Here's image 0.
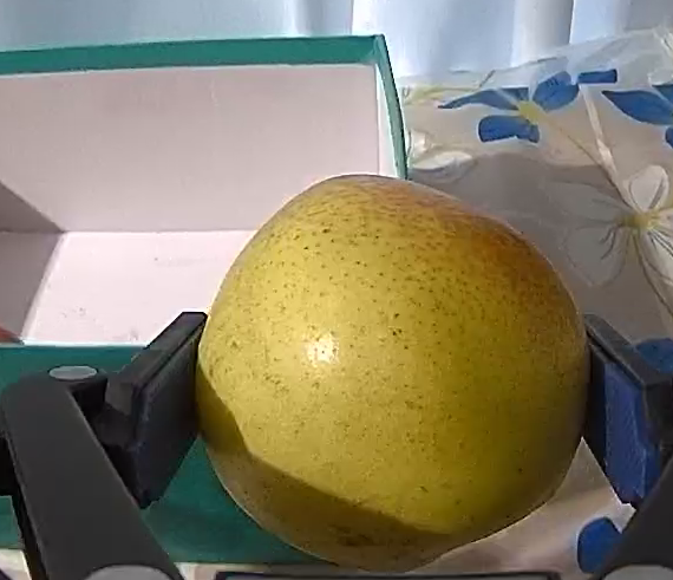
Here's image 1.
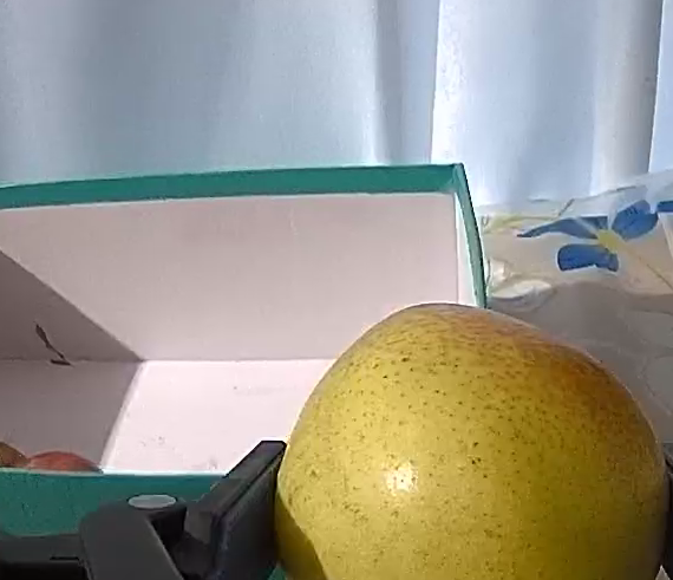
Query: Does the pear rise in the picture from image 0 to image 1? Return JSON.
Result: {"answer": "no"}
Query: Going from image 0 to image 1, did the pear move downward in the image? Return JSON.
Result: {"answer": "yes"}
